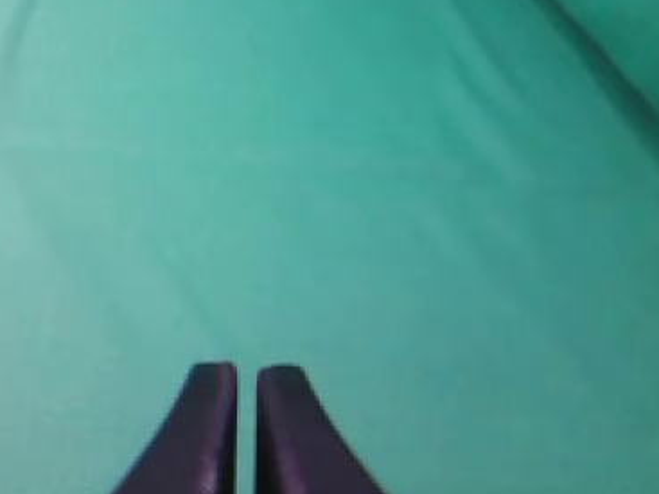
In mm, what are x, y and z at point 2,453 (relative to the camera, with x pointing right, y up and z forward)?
(-83, -53, 273)

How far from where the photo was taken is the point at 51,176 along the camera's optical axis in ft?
1.23

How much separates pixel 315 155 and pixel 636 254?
118 mm

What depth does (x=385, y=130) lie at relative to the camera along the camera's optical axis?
43.6cm

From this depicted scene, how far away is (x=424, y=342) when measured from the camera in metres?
0.33

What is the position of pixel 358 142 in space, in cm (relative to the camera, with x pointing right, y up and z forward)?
(1.1, 4.0, 42.5)

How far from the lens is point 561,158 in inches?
17.23

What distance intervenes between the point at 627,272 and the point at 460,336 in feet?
0.25

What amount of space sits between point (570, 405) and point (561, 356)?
21 millimetres

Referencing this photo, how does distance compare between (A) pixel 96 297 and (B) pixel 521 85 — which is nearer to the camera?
(A) pixel 96 297

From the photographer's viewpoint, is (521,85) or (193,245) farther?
(521,85)

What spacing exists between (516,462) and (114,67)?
243mm

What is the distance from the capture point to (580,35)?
546mm

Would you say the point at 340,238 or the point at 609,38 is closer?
the point at 340,238

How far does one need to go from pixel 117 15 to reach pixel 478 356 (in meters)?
0.25

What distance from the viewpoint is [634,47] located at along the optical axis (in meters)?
0.49

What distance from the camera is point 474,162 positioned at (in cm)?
42.6

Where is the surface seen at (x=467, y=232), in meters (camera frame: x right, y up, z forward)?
(0.048, 0.005, 0.385)

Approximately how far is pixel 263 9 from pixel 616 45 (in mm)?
161

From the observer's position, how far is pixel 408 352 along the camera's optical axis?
1.076 ft

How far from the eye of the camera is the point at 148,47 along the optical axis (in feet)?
1.53
